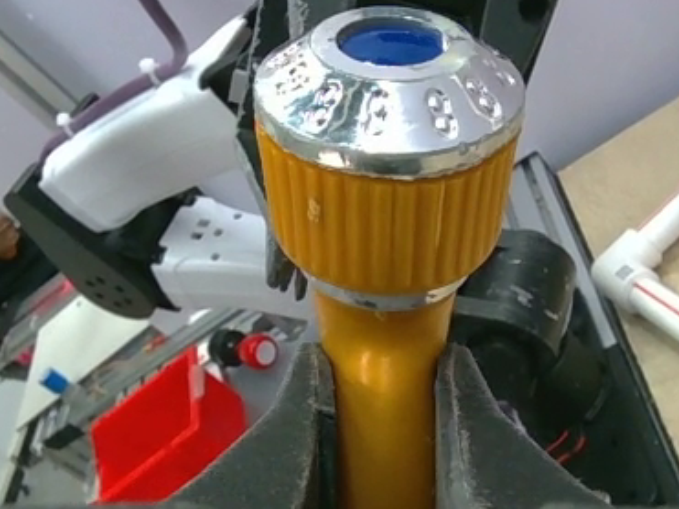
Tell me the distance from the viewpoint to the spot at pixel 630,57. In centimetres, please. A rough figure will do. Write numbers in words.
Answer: sixty-nine centimetres
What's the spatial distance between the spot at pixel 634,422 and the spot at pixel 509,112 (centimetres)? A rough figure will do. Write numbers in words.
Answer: forty-two centimetres
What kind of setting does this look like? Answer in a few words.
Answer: A robotics lab or workshop
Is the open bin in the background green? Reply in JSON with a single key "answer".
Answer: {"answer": "no"}
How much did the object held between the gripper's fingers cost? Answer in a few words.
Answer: Can't tell from the photo
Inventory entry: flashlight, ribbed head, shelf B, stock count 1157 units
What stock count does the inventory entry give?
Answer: The inventory entry gives a stock count of 1157 units.
